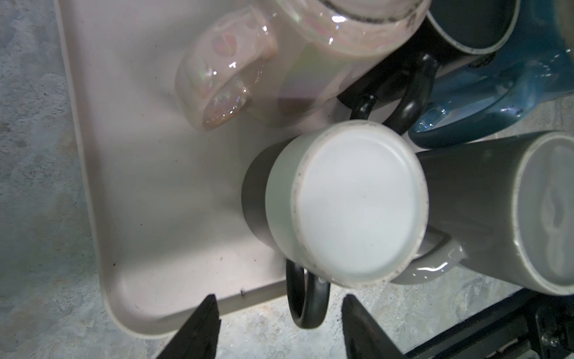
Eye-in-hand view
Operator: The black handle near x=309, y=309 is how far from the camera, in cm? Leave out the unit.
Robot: 13.1
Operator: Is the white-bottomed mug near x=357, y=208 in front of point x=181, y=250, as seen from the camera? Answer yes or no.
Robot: yes
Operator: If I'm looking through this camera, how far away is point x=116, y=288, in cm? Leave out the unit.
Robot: 15.5
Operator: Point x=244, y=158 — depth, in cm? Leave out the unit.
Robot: 18.3
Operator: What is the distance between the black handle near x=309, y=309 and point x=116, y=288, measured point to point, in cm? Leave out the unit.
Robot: 13.8
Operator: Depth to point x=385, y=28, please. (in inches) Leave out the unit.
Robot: 3.6
